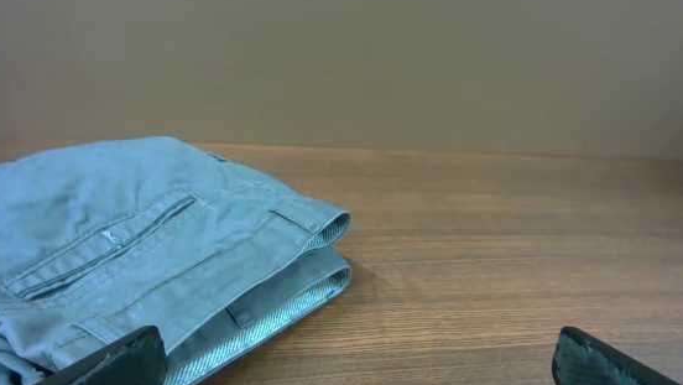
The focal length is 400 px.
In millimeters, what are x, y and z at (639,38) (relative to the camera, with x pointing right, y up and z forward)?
(437, 225, 566)

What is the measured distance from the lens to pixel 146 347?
0.09 m

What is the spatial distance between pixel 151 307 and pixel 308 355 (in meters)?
0.12

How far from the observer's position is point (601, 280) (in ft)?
1.29

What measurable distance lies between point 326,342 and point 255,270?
83mm

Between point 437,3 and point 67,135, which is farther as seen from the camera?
point 67,135

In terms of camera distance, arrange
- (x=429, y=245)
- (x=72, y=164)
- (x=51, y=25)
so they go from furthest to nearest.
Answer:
(x=51, y=25), (x=429, y=245), (x=72, y=164)

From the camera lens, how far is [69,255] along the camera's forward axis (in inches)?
10.87

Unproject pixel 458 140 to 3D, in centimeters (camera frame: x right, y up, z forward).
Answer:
(18.9, 8.3, 64.0)

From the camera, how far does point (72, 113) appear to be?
22.88 inches

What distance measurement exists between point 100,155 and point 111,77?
0.25 meters

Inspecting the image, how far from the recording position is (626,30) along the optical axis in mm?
559

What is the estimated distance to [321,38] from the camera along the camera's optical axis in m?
0.55

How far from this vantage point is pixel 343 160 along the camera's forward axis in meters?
0.60

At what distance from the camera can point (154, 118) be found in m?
0.59

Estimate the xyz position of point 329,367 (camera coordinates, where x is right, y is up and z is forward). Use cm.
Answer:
(-0.8, -12.9, 29.2)

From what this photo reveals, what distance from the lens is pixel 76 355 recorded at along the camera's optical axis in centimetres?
21.4

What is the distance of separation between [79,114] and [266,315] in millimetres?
473

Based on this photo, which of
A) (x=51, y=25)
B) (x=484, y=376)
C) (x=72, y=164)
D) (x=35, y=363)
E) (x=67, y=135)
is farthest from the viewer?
(x=67, y=135)

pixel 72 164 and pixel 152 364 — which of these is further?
pixel 72 164

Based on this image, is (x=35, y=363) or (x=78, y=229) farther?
(x=78, y=229)

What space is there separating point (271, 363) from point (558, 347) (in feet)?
0.80

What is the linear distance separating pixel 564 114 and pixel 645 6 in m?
0.17
